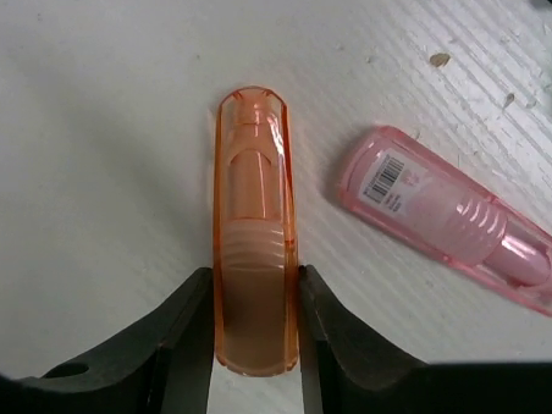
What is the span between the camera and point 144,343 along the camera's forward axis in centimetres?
8.6

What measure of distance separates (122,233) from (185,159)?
0.102 ft

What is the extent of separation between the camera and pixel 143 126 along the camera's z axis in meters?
0.14

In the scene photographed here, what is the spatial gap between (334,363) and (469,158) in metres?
0.09

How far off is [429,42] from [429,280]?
0.07 m

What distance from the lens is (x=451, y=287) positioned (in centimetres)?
15.3

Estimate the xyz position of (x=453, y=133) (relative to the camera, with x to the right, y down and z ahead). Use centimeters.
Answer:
(5.3, -2.2, 14.5)

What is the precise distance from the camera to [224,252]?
138mm

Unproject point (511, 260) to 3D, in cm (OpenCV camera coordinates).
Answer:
(6.9, 1.6, 14.2)

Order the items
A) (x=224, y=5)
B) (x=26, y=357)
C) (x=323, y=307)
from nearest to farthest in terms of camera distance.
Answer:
1. (x=323, y=307)
2. (x=224, y=5)
3. (x=26, y=357)

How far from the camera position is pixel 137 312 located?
0.16 metres

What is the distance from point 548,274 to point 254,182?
0.303 ft

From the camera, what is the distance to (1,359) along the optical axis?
15.9cm

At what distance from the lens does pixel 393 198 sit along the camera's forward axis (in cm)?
13.8

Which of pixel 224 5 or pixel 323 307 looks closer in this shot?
pixel 323 307

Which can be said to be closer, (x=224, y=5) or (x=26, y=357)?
(x=224, y=5)

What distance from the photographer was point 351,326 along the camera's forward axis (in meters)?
0.10

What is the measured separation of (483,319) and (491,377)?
0.14 m

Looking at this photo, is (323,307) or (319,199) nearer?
(323,307)

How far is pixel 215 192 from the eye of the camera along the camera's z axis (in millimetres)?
142

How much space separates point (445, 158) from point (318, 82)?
0.04 meters

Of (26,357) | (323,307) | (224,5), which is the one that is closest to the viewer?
(323,307)

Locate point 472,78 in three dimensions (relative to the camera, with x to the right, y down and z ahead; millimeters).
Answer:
(57, -38, 142)
